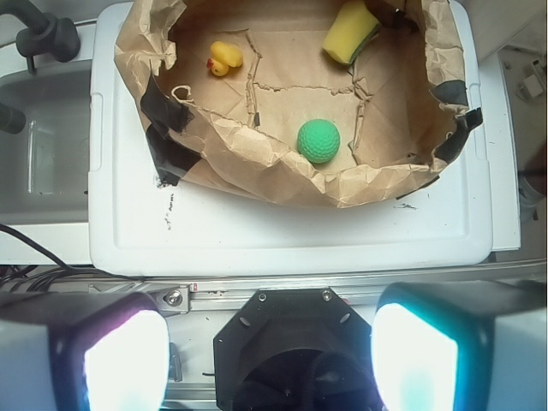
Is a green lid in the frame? No.
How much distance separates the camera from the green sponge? ~0.27 metres.
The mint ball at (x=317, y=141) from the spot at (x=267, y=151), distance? ~0.10 metres.
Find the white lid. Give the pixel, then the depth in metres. (x=282, y=232), 0.28 metres
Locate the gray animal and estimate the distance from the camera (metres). Not in the image.
